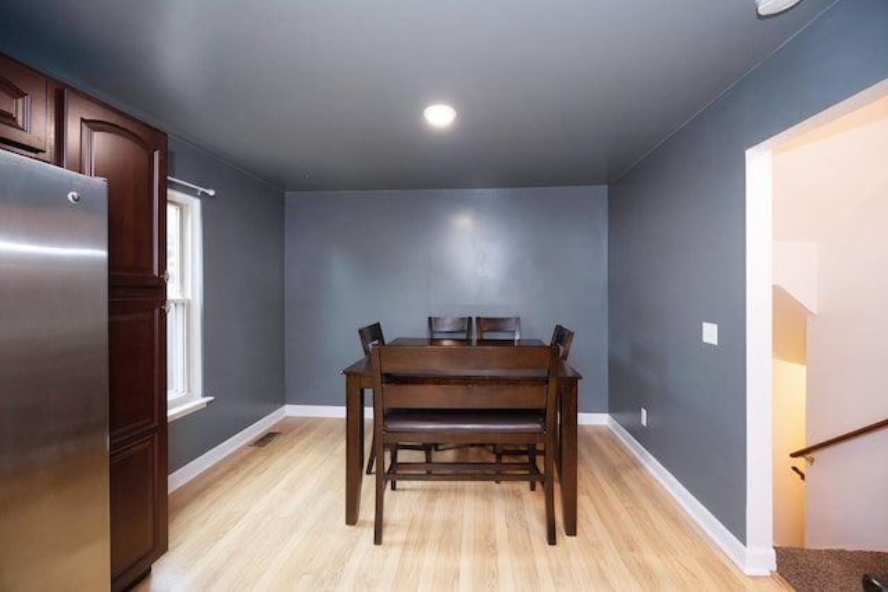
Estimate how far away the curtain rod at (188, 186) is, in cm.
264.1
